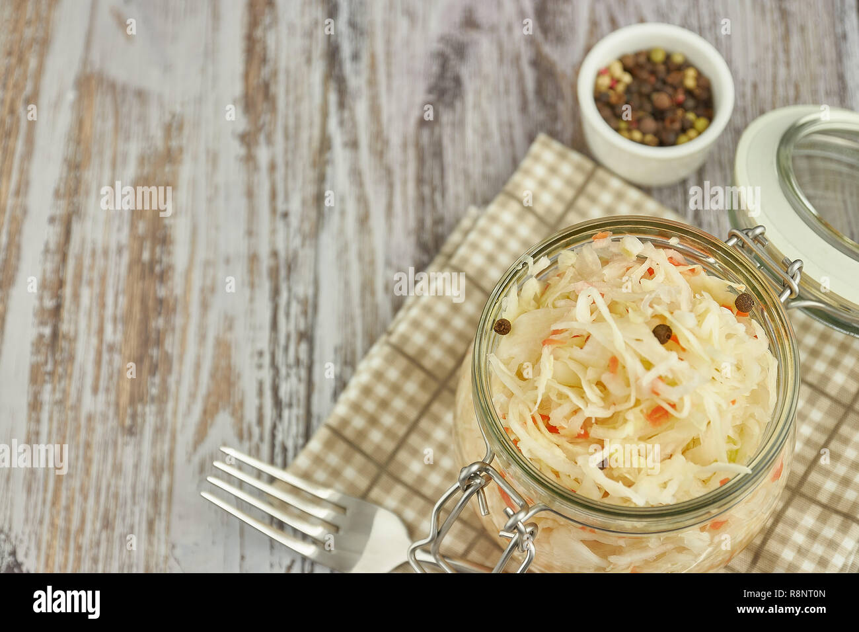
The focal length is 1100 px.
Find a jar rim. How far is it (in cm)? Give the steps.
Location: (644, 512)
Endpoints: (472, 357), (796, 391)
Apparent size = sqrt((796 - 472)^2 + (391 - 357)^2) = 326 px
Real size: about 9.8 cm
Depth = focal length * real size / apparent size = 1100 * 9.8 / 326 = 33.1 cm
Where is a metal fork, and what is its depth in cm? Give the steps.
Location: (332, 525)
Endpoints: (208, 478), (486, 571)
Apparent size = sqrt((486 - 208)^2 + (571 - 478)^2) = 293 px
Real size: about 11.0 cm
Depth = focal length * real size / apparent size = 1100 * 11.0 / 293 = 41.3 cm
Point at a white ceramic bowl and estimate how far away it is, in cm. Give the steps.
Location: (639, 153)
Endpoints: (637, 182), (670, 24)
Apparent size = sqrt((670 - 637)^2 + (182 - 24)^2) = 161 px
Real size: about 6.7 cm
Depth = focal length * real size / apparent size = 1100 * 6.7 / 161 = 45.8 cm
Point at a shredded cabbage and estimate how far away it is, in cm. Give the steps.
Location: (633, 377)
Endpoints: (504, 308), (759, 442)
Apparent size = sqrt((759 - 504)^2 + (442 - 308)^2) = 288 px
Real size: about 8.4 cm
Depth = focal length * real size / apparent size = 1100 * 8.4 / 288 = 32.1 cm
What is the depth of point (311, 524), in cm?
42.2
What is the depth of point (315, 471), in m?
0.430
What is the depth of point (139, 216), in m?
0.495
